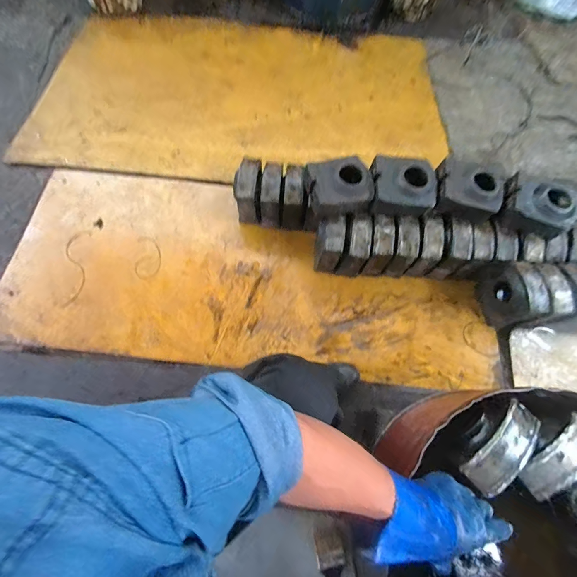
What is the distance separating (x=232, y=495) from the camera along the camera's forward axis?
9.49 inches

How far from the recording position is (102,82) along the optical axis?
4.600 ft

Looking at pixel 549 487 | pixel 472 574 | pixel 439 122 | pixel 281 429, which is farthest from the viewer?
pixel 439 122

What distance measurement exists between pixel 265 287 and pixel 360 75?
1229mm

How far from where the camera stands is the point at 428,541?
389mm

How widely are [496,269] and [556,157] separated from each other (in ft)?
2.445

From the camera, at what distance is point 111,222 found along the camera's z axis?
1.161 meters

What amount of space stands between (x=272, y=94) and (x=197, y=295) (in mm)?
1043

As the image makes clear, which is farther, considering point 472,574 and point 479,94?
point 479,94

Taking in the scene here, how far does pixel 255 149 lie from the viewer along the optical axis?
1.292m

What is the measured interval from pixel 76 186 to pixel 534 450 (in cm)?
156.4

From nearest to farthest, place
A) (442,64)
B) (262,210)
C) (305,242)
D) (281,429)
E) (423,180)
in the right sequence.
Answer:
(281,429) < (423,180) < (262,210) < (305,242) < (442,64)

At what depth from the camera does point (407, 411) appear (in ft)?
2.257

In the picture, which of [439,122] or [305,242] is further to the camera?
[439,122]

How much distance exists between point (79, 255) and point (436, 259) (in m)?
1.206

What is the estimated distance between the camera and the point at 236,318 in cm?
101.8

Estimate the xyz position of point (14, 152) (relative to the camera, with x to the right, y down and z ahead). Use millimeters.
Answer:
(-1087, -538, 1233)

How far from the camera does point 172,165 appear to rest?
1.263 meters

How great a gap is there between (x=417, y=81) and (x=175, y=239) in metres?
1.390

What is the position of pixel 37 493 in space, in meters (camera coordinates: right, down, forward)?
(-0.105, 0.085, 0.129)

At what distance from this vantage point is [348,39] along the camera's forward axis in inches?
65.87

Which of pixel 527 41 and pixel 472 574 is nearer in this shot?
pixel 472 574

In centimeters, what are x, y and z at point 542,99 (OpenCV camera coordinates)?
(131.2, -97.7, 160.3)
